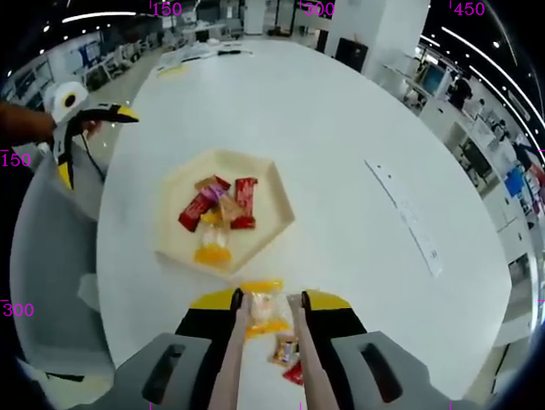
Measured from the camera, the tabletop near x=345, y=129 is 0.45 m away.
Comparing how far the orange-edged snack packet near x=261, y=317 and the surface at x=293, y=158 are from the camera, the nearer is the orange-edged snack packet near x=261, y=317.
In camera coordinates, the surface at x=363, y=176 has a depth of 0.36 m.
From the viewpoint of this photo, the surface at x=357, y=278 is 0.25 m away.
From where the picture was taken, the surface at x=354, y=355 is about 0.05 m away.
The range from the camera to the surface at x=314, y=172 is 0.35 m.
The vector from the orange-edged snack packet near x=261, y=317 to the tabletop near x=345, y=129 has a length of 0.47 m.
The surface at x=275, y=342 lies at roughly 0.19 m from the camera.
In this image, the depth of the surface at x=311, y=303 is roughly 0.09 m.
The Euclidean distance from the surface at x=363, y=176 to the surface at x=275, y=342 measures 0.34 m.
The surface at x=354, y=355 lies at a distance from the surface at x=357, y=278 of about 0.23 m.
